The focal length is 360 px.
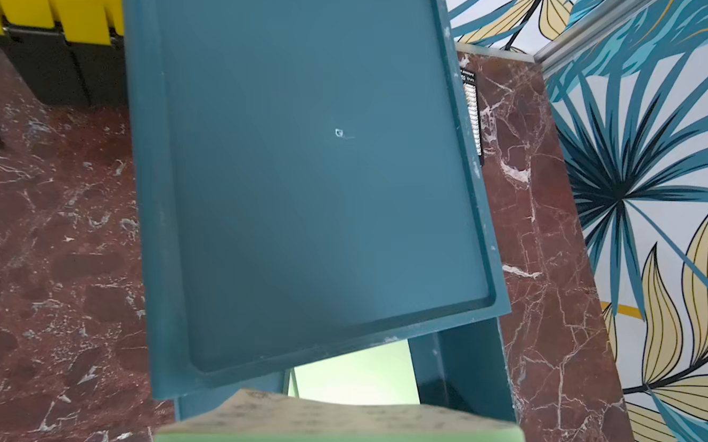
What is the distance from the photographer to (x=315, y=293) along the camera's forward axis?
6.37 inches

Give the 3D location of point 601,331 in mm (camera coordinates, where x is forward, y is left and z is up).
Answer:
(596, -404, -172)

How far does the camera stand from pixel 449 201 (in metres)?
0.212

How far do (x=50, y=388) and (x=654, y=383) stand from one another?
0.814 metres

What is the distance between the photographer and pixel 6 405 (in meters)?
0.260

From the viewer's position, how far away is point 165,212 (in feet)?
0.456

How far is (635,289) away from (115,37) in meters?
0.761

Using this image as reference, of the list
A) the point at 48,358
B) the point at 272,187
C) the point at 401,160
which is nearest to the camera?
the point at 272,187

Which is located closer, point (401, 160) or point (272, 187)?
point (272, 187)

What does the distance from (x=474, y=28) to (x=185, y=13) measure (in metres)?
0.559

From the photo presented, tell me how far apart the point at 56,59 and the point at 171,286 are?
235 mm

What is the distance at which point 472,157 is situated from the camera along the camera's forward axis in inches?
8.82

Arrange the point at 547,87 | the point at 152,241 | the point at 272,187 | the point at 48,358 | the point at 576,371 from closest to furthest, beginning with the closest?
the point at 152,241
the point at 272,187
the point at 48,358
the point at 576,371
the point at 547,87

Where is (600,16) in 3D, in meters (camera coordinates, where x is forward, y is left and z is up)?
(0.624, -0.400, 0.310)

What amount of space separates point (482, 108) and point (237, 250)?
0.535 meters

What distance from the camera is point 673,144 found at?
0.566m

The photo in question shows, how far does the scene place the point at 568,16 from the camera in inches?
24.92

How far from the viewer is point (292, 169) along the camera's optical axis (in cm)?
17.2

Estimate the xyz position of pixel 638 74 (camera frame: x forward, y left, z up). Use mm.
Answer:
(603, -449, 216)

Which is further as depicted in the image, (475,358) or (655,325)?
(655,325)

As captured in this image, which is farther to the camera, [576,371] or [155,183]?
[576,371]

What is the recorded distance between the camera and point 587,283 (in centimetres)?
60.8

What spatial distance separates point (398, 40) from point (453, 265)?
0.129 meters
